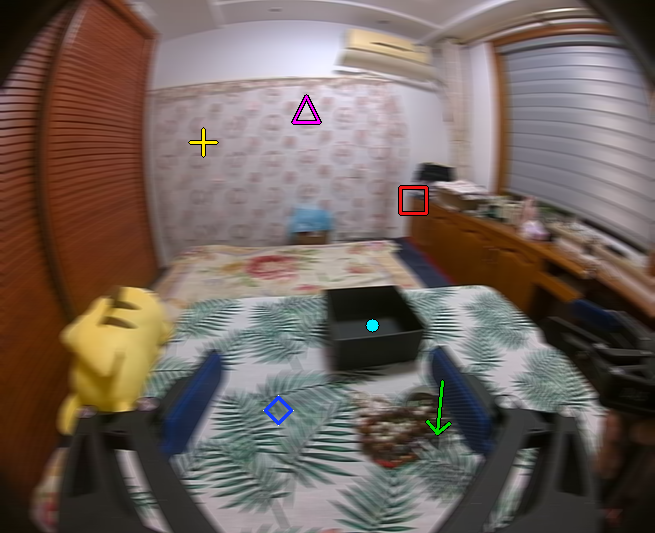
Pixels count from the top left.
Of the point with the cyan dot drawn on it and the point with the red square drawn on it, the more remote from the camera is the point with the red square drawn on it.
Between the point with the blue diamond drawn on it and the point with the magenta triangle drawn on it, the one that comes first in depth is the point with the blue diamond drawn on it.
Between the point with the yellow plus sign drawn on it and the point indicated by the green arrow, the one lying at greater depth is the point with the yellow plus sign drawn on it.
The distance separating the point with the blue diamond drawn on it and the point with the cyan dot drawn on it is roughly 21 cm.
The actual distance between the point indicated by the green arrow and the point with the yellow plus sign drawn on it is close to 232 cm.
